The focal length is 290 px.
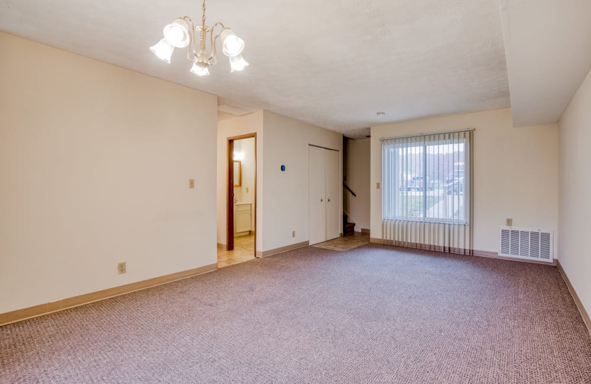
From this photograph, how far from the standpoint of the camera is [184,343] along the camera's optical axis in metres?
2.21

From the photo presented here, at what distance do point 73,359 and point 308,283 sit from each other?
7.51 ft

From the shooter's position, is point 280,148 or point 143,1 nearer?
point 143,1

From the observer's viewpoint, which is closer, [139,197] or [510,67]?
[510,67]

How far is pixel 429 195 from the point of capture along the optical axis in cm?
534

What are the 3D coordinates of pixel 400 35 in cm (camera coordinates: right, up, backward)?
(90, 135, -249)

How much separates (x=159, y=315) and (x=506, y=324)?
3.09 m

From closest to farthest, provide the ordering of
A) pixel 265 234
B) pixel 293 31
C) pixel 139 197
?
pixel 293 31, pixel 139 197, pixel 265 234

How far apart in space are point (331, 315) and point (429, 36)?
8.62 ft

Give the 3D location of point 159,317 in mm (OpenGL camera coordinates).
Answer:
(-1244, -1147, -2648)

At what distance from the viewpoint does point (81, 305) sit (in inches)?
114

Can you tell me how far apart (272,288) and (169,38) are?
106 inches

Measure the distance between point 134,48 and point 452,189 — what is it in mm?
5066

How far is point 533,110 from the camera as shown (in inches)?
142

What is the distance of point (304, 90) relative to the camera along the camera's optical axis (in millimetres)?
3902

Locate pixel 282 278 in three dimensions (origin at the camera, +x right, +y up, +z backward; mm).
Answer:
(-172, -1123, -3762)

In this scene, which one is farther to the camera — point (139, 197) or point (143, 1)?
point (139, 197)

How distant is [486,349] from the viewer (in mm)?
2113

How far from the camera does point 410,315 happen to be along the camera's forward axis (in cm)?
268

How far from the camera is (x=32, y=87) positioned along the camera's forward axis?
2.64m

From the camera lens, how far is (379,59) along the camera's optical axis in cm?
296

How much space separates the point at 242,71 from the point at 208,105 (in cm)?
102

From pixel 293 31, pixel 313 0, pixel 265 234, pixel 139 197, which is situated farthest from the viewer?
pixel 265 234
